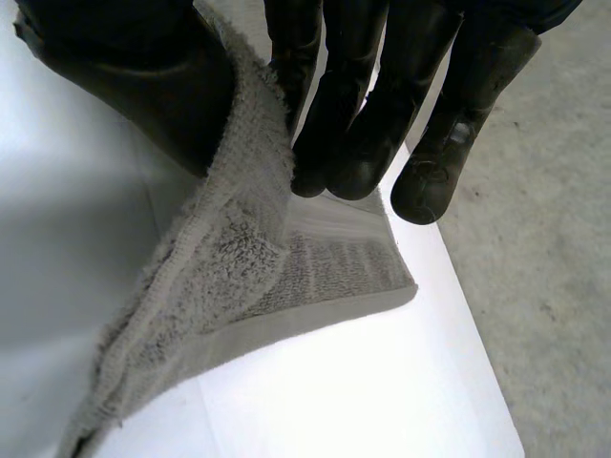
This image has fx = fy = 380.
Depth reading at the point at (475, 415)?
Roughly 474 mm from the viewpoint.

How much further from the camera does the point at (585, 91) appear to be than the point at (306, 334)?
Something like 264 mm.

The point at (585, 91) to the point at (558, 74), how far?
43 mm

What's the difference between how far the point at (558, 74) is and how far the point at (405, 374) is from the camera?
The point at (558, 74) is 184 mm farther back.

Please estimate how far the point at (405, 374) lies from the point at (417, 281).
Best guess: 139 mm.

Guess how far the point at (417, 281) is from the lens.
Roughly 466 mm from the viewpoint.

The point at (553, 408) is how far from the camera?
565 mm.

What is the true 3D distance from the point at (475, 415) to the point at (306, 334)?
roughly 347 mm

